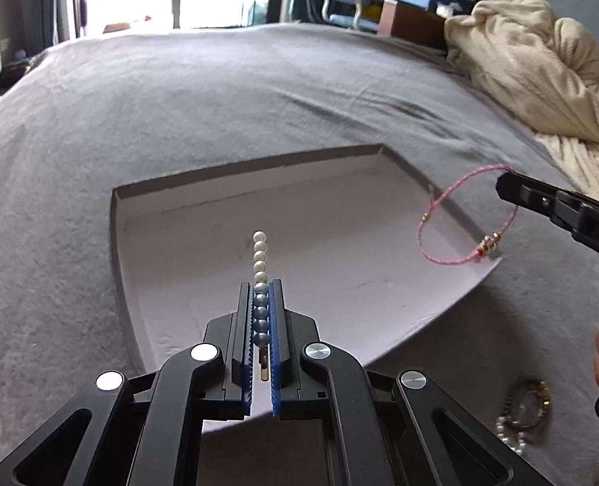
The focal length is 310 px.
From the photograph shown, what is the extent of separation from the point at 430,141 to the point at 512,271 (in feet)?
0.847

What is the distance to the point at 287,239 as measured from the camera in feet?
0.839

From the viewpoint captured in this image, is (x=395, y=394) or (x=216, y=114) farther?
(x=216, y=114)

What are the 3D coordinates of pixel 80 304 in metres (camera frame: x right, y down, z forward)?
(-0.150, 0.047, 0.173)

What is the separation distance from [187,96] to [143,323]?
36.8 cm

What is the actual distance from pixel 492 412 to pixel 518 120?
3.293 feet

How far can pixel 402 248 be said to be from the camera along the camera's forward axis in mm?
276

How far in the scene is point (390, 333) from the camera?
0.697 feet

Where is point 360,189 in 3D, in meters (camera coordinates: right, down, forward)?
(0.065, -0.056, 0.322)

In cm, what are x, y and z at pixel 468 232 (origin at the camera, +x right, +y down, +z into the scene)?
(16.9, -0.7, 27.5)

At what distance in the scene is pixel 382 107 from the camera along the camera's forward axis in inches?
19.88

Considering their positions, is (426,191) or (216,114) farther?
(216,114)

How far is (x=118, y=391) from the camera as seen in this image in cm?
5.8

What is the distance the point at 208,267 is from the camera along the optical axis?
0.220 m

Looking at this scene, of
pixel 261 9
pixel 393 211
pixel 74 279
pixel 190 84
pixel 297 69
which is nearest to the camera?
pixel 74 279

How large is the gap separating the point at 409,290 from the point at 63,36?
2577mm

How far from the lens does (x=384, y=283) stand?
0.802 ft

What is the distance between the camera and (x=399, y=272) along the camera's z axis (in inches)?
10.07

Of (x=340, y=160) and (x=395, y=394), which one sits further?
(x=340, y=160)

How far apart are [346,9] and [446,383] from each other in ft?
5.514

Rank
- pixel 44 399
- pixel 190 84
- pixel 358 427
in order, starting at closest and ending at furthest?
pixel 358 427, pixel 44 399, pixel 190 84

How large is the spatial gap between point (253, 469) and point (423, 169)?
38.1 centimetres

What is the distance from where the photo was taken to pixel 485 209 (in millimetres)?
351
